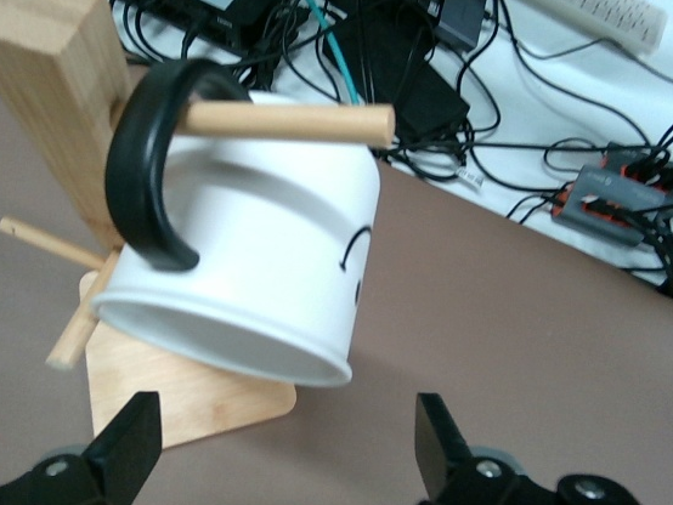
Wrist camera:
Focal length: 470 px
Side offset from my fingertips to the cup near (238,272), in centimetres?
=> Around 1.3 cm left.
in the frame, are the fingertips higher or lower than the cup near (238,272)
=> In the frame, the fingertips appear lower than the cup near (238,272).
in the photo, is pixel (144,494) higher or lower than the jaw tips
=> In the photo, pixel (144,494) appears lower than the jaw tips.
